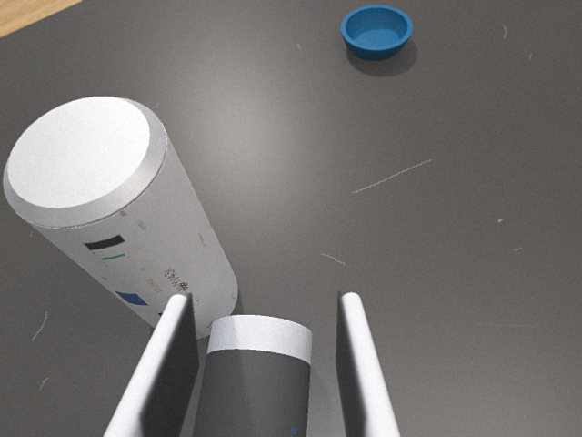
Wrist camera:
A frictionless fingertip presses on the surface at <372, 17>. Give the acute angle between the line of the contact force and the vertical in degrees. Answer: around 68°
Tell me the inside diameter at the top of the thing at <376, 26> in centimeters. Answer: around 5 cm
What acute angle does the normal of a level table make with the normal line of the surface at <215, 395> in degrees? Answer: around 31°
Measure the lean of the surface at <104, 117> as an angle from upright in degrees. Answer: around 90°
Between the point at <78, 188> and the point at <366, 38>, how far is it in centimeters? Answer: around 29 cm
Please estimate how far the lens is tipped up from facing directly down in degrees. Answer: around 31°
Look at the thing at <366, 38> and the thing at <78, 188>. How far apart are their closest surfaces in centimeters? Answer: around 19 cm
